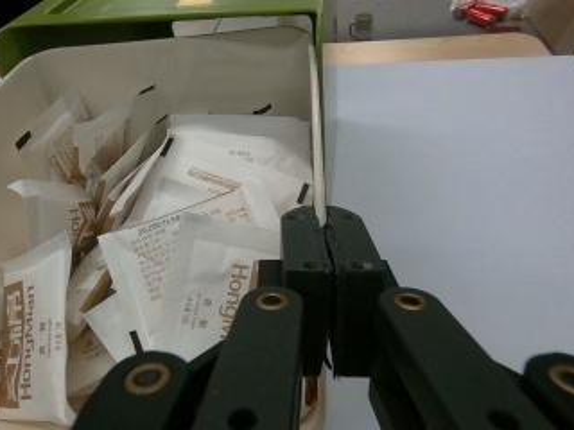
**Question:** What is the distance between the camera and the surface at (492,189)?
A. 5.0 inches
B. 9.9 inches
**Answer:** B

**Question:** I'd like the distance from the camera to the dozen white paper sachets near (203,276).
A. 5.7 inches
B. 2.6 inches
**Answer:** A

**Question:** Give me the difference in range between the surface at (298,171) and the surface at (320,312), the first being farther.
A. 7.6 inches
B. 4.0 inches
C. 27.7 inches
D. 14.5 inches
**Answer:** B

**Question:** I want to know how far the surface at (300,266) is from the camera.
A. 3.1 inches
B. 1.8 inches
C. 5.4 inches
**Answer:** A

**Question:** How far into the scene is the surface at (384,137), counting from the camera?
A. 11.8 inches
B. 19.9 inches
**Answer:** A

**Question:** Along the viewing direction, how far away is the surface at (348,393)?
A. 3.3 inches
B. 2.3 inches
C. 7.0 inches
D. 4.8 inches
**Answer:** C

